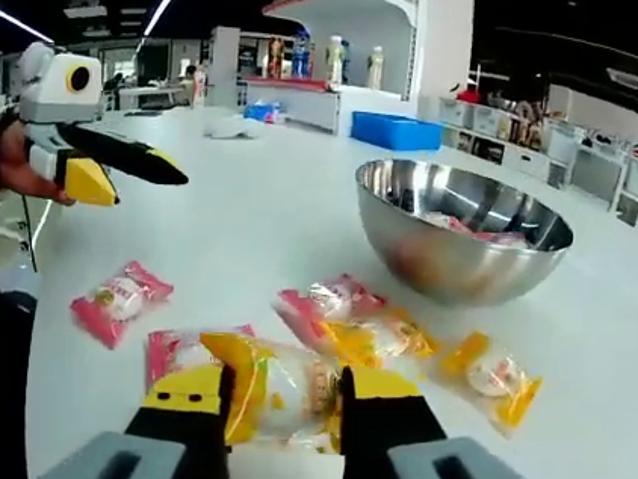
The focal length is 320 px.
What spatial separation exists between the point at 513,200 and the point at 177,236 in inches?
13.87

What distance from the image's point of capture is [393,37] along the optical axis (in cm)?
102.5

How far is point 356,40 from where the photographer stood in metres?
1.15

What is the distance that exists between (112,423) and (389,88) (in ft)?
4.16

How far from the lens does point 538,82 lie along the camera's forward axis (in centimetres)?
455.3

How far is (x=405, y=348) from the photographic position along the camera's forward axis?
0.20 m

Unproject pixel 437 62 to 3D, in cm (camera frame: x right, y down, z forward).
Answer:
(119.5, -166.7, 259.2)

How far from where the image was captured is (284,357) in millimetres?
101

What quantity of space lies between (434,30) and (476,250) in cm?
315.9

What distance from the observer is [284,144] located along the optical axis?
2.552ft

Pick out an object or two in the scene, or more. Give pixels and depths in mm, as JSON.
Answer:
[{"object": "yellow-wrapped marshmallow", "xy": [275, 389], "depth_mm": 90}]

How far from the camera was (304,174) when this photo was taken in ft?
1.81

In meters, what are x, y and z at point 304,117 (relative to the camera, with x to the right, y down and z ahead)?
(-0.046, -0.435, 1.078)

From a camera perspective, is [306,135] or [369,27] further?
[369,27]

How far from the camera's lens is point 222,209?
379 mm

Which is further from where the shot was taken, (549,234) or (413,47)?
(413,47)

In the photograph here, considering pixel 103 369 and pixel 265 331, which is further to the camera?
pixel 265 331

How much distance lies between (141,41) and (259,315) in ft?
24.49
